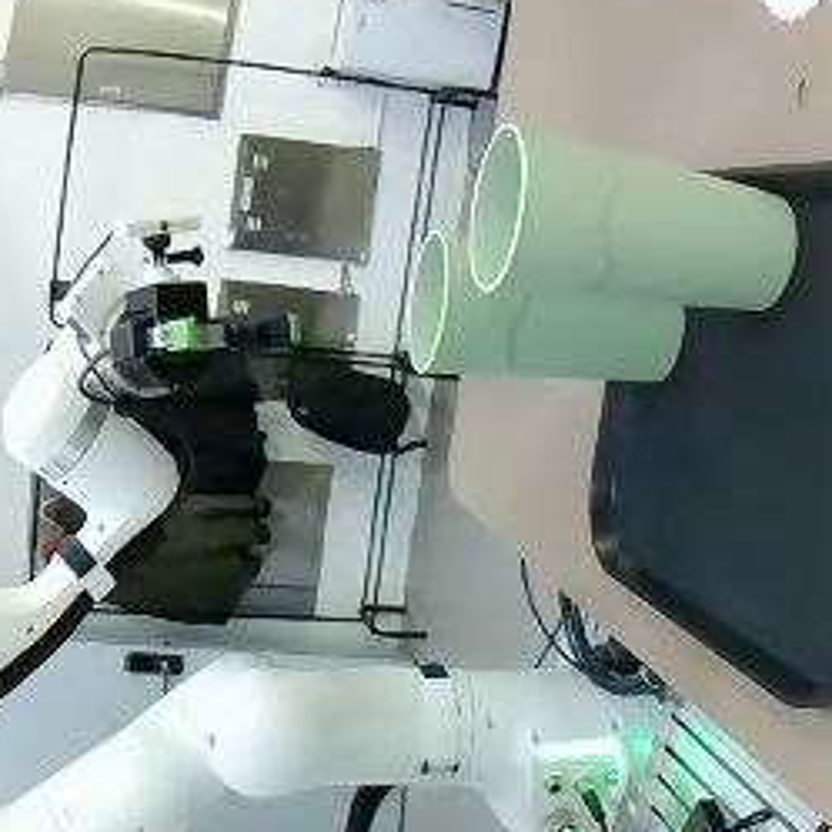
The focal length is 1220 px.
The physical width of the cup at pixel 573,215 comes out to 70 millimetres.
Measured along its longest side, the cup at pixel 573,215 is about 174 millimetres.
Measured in 3D, the distance from the cup at pixel 573,215 to the black tray at pixel 750,476 is 181 millimetres.
As far as I can tell, the cup at pixel 573,215 is 562 millimetres from the camera.
